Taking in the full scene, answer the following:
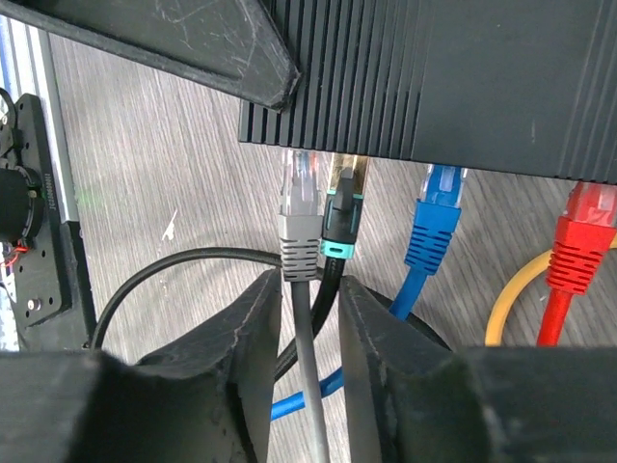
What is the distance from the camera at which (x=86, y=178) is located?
13.13 inches

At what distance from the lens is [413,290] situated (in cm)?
13.1

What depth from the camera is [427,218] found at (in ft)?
0.407

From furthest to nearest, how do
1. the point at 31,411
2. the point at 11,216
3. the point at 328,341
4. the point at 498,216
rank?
the point at 11,216 → the point at 328,341 → the point at 498,216 → the point at 31,411

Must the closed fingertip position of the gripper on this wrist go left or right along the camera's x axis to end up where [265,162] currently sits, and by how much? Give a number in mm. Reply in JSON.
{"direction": "left", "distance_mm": 23}

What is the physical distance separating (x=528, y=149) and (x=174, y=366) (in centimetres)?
9.6

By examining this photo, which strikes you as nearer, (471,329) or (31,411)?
(31,411)

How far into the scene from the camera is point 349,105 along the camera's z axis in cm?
11.4

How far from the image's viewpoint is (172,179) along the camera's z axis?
0.277 m

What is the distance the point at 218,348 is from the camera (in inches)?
3.11

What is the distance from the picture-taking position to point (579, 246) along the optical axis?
117 mm

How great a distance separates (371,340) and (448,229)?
0.177ft

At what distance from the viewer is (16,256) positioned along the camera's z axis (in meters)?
0.362

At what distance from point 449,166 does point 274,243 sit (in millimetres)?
134

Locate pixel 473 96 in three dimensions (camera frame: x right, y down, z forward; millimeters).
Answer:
(42, -34, 106)

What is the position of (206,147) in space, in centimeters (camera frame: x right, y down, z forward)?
(-6.3, -5.3, 26.1)

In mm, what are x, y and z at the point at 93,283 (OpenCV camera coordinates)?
(-167, 40, 323)

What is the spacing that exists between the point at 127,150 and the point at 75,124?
7.9cm

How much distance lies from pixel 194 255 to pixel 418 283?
0.148 meters

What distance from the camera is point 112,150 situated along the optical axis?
0.315 m

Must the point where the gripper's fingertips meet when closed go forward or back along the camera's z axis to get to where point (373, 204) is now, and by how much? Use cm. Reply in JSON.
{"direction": "forward", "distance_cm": 5.0}

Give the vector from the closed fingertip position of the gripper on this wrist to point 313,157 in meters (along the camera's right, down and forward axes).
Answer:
(0.003, -0.040, -0.022)

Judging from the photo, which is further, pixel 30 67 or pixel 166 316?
pixel 30 67

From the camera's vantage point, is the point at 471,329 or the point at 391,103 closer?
the point at 391,103

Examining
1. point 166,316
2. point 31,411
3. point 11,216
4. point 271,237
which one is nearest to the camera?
point 31,411

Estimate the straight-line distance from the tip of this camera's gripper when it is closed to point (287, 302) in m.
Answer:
0.078

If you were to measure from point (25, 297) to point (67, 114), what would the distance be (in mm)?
160
